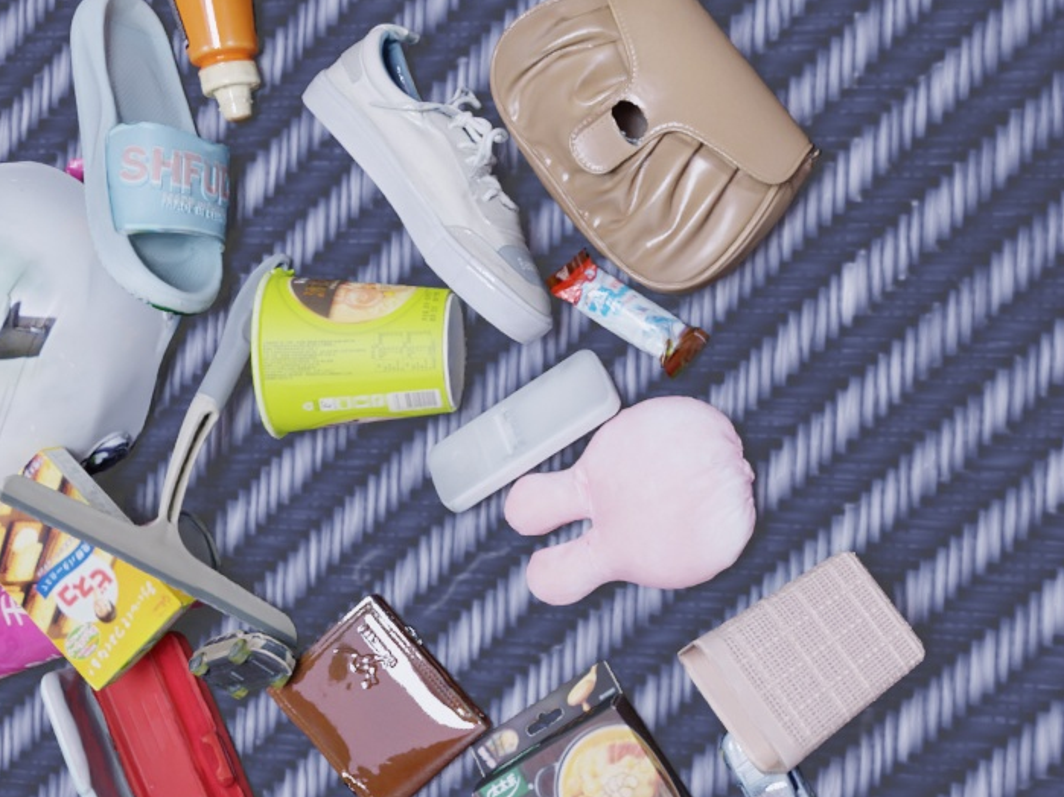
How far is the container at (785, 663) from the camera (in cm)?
83.3
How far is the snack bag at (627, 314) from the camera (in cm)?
90.1
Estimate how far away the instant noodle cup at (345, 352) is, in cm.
91.4
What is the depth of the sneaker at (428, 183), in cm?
90.6
